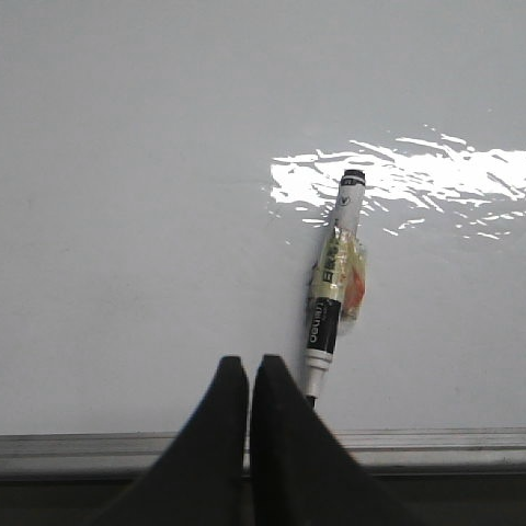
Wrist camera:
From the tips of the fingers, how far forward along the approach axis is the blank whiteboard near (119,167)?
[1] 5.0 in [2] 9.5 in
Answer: 2
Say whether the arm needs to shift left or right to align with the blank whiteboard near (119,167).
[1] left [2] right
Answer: 1
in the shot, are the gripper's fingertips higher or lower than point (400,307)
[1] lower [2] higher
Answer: 1
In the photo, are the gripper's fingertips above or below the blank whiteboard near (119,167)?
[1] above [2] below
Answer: 2
